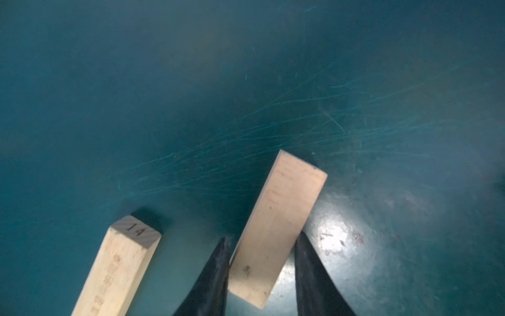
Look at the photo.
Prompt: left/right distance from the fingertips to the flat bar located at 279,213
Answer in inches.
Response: Probably 0.5 in to the right.

